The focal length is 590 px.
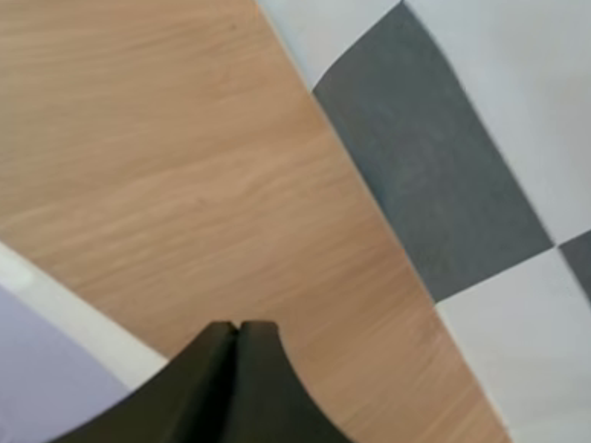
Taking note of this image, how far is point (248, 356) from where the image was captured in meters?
0.10

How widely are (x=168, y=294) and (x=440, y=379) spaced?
16.0cm

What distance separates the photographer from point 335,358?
1.003ft

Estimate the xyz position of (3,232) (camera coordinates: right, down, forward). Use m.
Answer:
(-0.122, 0.005, 0.251)

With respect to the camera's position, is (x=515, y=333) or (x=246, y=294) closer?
(x=246, y=294)

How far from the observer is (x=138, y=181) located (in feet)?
0.96

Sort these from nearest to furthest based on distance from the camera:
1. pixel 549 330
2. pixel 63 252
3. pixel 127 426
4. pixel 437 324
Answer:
pixel 127 426 → pixel 63 252 → pixel 549 330 → pixel 437 324

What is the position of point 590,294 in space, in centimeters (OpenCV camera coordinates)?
(14.3, 3.5, 28.5)

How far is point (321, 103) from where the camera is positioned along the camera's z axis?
14.75 inches

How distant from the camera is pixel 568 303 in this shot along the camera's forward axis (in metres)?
0.29

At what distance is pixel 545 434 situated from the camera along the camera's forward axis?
0.33 m

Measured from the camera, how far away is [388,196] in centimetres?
36.1

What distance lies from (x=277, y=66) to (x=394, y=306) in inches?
6.50

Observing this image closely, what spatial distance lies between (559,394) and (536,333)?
34mm

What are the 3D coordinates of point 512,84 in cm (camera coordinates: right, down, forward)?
(10.8, -6.8, 28.6)

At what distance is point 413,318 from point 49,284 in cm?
21.7

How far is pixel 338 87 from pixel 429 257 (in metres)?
0.12

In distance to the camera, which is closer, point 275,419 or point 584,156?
point 275,419

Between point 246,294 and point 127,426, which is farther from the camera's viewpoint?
point 246,294

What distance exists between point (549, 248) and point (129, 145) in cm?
21.8

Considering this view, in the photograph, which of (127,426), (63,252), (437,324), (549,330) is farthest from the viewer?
(437,324)

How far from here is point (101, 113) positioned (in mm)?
297

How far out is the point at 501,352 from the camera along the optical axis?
1.086ft
